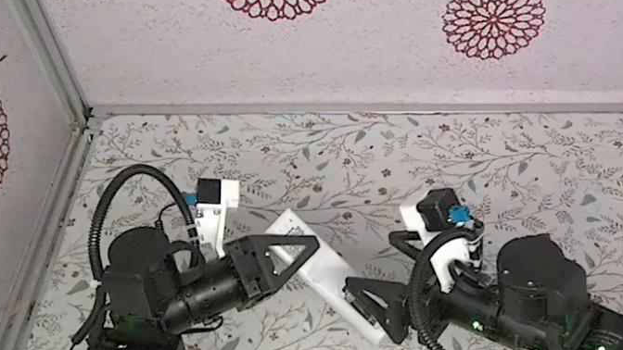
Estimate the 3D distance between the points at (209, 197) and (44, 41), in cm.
57.7
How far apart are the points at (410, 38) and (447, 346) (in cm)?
52.4
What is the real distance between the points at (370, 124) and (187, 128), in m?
0.32
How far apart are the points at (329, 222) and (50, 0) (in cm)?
56.8
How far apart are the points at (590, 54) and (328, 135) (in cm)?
47.6
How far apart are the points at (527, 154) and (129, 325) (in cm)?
73.6
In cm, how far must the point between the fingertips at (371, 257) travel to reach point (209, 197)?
18.8
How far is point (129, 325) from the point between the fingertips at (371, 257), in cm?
24.5
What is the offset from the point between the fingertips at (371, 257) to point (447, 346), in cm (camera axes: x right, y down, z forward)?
10.3, 15.0, 22.9
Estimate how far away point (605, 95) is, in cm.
128.2
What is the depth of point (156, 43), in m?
1.17
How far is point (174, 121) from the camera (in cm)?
122.6
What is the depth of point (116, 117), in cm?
124.5
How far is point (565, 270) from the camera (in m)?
0.55
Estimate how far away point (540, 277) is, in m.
0.55
